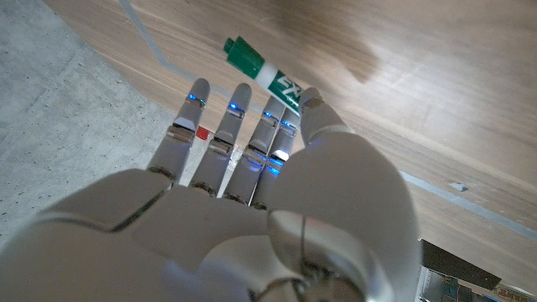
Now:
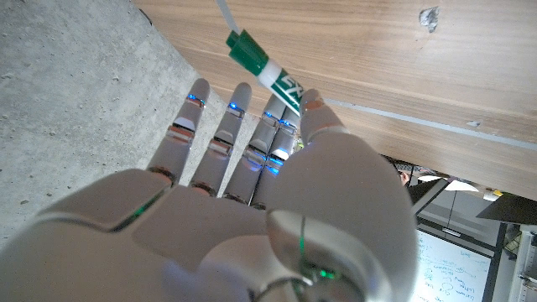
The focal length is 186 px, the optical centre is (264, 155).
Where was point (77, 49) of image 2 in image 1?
out of view
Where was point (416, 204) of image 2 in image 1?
hidden
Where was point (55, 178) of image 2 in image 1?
out of view
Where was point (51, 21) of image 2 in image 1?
out of view
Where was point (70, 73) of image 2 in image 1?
out of view
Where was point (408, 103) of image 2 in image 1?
[379, 140]
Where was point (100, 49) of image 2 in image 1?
out of view
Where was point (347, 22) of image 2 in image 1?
out of view
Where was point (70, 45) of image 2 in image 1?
out of view
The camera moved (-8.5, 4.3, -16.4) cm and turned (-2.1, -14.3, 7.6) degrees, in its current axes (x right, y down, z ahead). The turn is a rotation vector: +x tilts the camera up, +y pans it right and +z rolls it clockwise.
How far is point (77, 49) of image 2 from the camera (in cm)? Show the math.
Same point in image 1: out of view, so can't triangulate
Depth ~ 32.0 cm
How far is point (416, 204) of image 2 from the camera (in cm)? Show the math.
Same point in image 1: hidden, so can't triangulate
Depth ~ 63.6 cm
